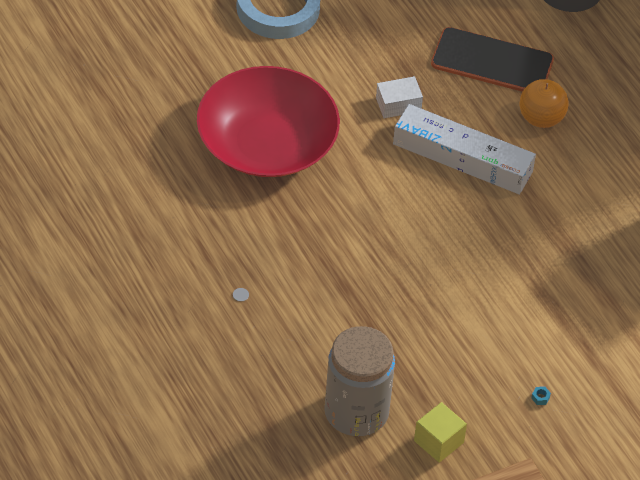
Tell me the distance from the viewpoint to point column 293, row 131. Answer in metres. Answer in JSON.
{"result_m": 3.53}
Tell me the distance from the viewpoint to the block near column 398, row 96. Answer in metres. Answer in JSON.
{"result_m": 3.54}
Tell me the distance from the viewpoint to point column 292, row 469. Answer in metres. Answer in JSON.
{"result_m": 3.22}
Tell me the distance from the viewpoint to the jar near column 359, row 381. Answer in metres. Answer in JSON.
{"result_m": 3.17}
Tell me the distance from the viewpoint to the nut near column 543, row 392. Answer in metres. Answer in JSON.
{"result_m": 3.30}
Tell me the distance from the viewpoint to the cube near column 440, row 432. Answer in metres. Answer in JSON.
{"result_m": 3.21}
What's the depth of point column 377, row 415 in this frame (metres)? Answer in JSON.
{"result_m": 3.23}
